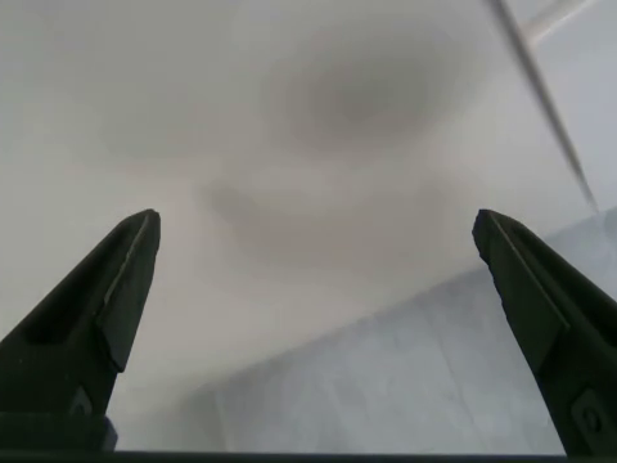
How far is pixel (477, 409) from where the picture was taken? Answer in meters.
0.672 m
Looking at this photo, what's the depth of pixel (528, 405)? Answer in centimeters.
62.8 cm
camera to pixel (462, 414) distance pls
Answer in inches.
26.9 in
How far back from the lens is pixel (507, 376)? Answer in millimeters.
652 mm
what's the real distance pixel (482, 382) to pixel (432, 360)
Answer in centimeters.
8.6 cm
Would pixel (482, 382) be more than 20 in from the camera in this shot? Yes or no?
yes
